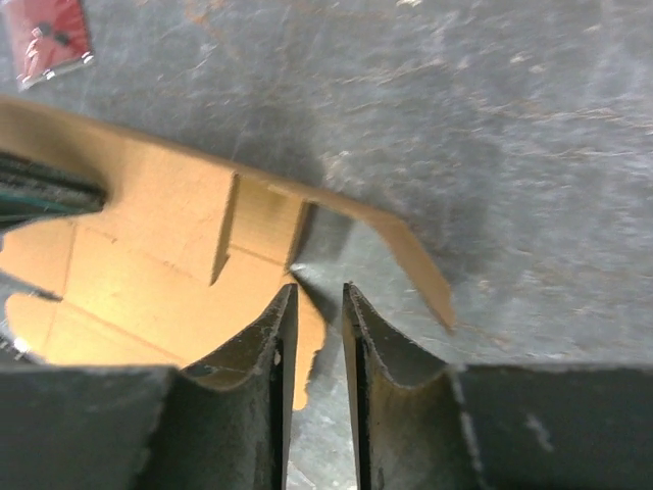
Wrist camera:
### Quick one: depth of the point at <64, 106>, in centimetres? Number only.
29

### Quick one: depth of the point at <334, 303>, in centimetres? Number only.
24

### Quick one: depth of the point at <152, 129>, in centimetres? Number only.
27

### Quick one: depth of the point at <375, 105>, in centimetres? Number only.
22

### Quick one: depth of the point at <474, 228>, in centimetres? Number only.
21

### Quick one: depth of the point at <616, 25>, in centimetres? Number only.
19

